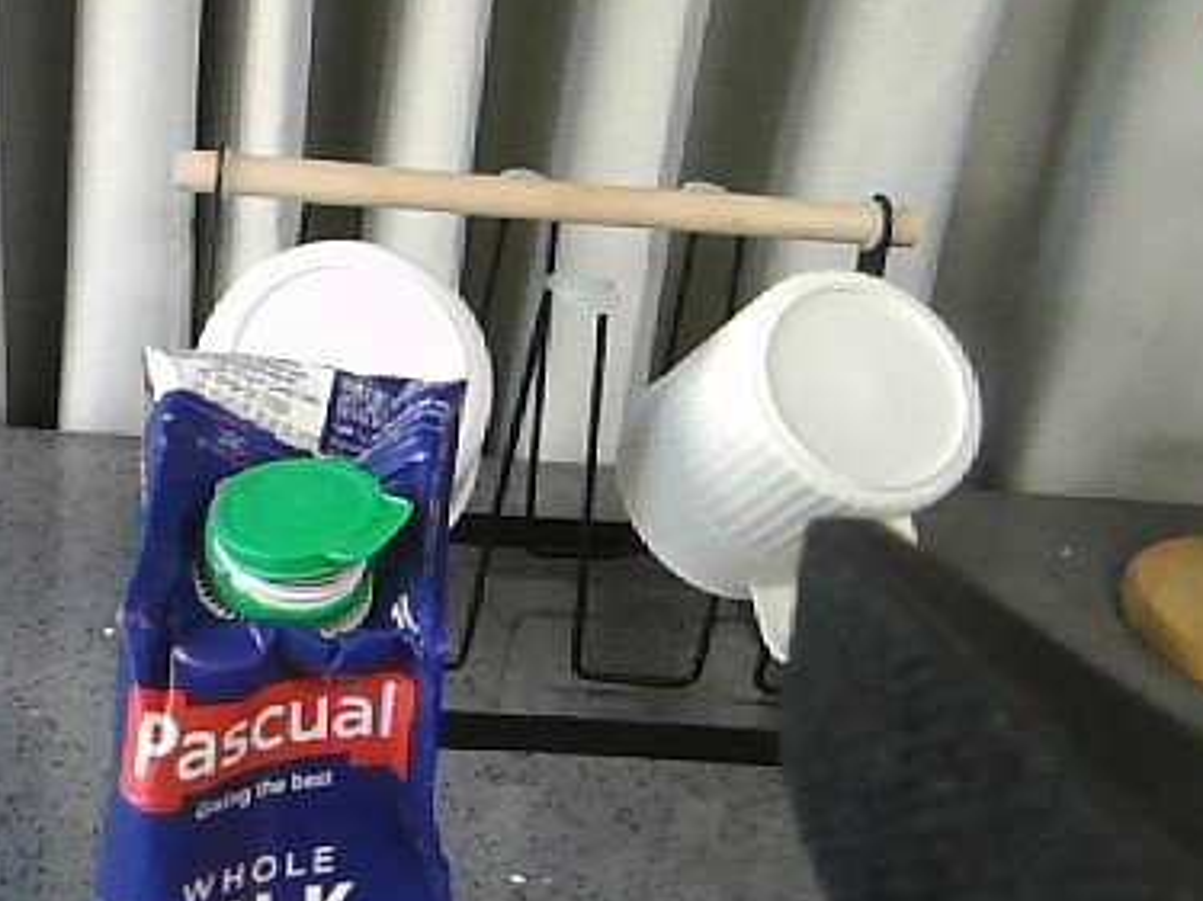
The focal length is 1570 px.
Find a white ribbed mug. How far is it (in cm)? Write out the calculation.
Position in the image: (826, 402)
Edge pixels: (628, 515), (955, 338)
Span in pixels = sqrt((955 - 628)**2 + (515 - 338)**2) = 372 px
Real span ~ 11.8 cm
Depth = focal length * real span / span in pixels = 1570 * 11.8 / 372 = 49.8 cm
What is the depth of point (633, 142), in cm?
66.3
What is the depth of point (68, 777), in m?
0.48
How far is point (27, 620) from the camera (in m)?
0.56
